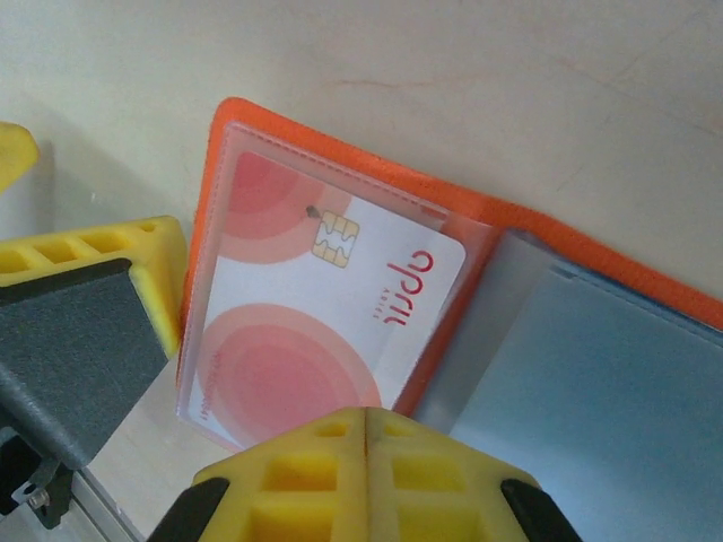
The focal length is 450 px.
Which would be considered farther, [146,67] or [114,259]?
[146,67]

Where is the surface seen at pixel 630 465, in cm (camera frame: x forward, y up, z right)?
(8.9, -3.9, 5.5)

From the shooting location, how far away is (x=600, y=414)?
0.089 meters

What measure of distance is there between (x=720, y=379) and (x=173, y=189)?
0.515 feet

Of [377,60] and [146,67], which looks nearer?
[377,60]

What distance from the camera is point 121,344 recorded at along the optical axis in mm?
110

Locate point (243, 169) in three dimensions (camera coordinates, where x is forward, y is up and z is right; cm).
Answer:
(9.1, 2.1, -2.4)

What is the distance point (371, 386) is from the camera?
10.4 centimetres

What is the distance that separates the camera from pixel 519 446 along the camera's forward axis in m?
0.097

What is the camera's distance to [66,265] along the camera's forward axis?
101 millimetres

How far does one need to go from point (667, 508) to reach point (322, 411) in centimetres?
7.6

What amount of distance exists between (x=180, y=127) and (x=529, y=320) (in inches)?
4.81

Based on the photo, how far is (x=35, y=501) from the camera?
0.268 m

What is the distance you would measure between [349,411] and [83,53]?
0.544 feet

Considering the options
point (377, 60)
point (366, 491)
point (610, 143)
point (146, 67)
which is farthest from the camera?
point (146, 67)

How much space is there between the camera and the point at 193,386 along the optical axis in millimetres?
124

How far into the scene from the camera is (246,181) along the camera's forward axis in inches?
3.63

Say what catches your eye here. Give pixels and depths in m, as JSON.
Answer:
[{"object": "white credit card", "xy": [329, 317], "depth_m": 0.100}, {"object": "grey pockets", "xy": [588, 385], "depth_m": 0.088}]
